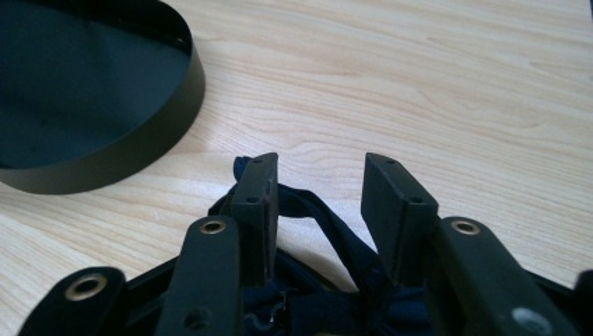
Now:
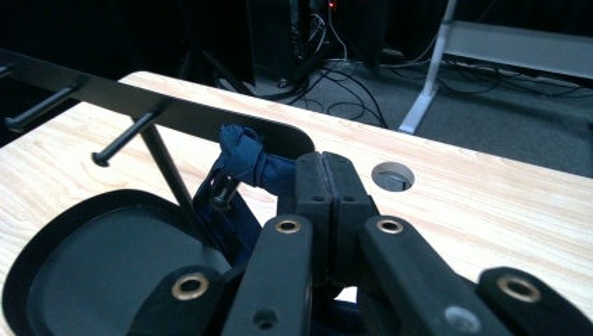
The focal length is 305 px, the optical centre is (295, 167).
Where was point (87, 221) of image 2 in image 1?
out of view
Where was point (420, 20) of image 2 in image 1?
out of view
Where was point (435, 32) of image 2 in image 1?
out of view
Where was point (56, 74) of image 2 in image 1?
out of view
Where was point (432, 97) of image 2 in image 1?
out of view
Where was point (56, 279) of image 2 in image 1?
out of view
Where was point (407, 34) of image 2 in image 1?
out of view
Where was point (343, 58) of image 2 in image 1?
out of view
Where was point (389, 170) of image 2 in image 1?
out of view
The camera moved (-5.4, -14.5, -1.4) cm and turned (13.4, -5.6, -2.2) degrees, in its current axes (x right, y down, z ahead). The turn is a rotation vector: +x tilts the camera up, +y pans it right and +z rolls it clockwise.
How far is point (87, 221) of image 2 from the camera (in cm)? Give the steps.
Match in image 1: out of view, so can't triangulate
Estimated depth ~ 34.1 cm
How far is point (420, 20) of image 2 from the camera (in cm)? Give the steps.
Match in image 1: out of view, so can't triangulate
Estimated depth ~ 159.7 cm
